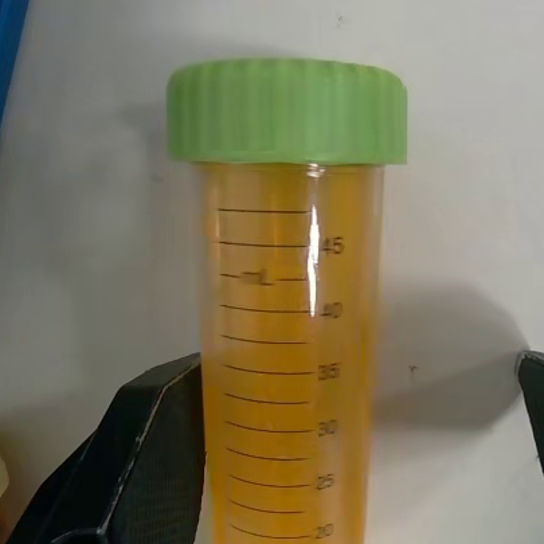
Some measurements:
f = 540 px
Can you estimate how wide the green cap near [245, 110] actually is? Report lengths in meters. I'd put it at 0.012 meters.
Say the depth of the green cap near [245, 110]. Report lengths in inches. Looks like 2.6 inches.
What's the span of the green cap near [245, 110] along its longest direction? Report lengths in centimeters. It comes to about 3.4 centimeters.
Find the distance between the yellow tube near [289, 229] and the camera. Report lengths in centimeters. 7.3 centimeters.
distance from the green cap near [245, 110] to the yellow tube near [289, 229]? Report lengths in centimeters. approx 1.6 centimeters
